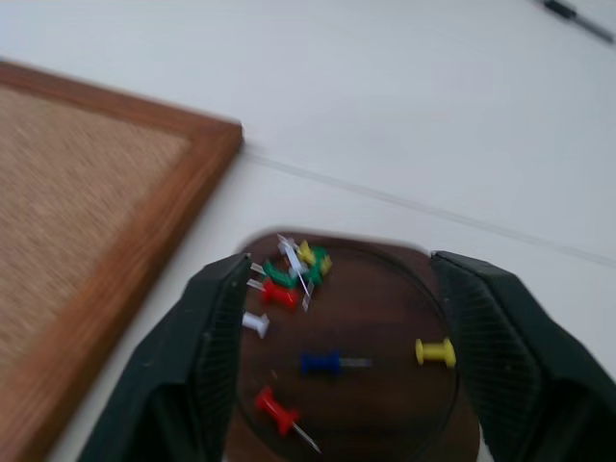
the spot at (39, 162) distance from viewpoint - 17.8 centimetres
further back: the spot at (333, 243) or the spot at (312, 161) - The spot at (312, 161)
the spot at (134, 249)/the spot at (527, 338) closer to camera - The spot at (527, 338)
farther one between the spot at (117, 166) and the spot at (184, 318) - The spot at (117, 166)
